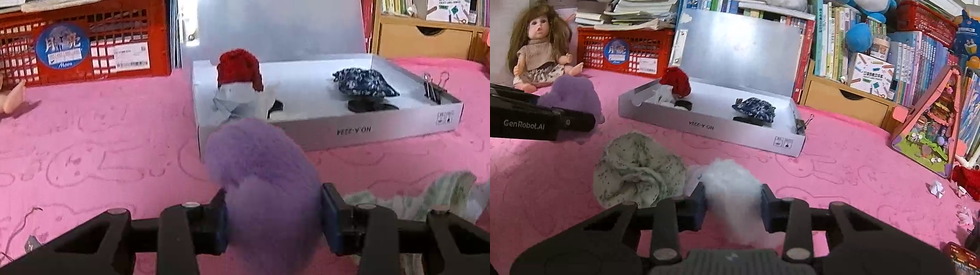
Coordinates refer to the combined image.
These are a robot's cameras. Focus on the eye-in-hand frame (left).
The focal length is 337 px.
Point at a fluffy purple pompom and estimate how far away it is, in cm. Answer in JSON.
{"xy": [266, 185], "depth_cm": 12.5}
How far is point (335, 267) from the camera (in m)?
0.191
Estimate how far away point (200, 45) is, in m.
0.493
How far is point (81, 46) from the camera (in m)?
0.480
